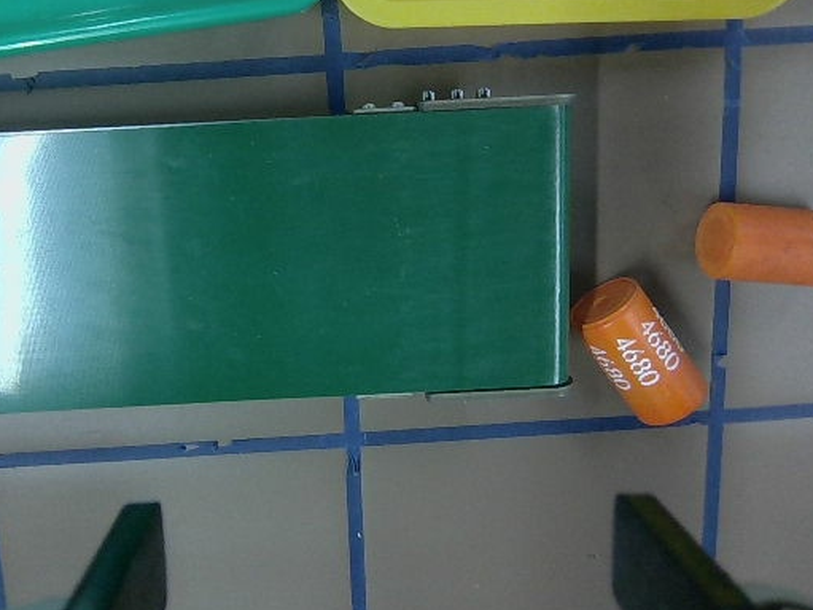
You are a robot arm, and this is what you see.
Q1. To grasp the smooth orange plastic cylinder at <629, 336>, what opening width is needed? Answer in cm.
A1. 4.4 centimeters

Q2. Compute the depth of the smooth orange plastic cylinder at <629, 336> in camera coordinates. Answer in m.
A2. 0.423 meters

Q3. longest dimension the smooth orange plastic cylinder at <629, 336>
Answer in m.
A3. 0.090 meters

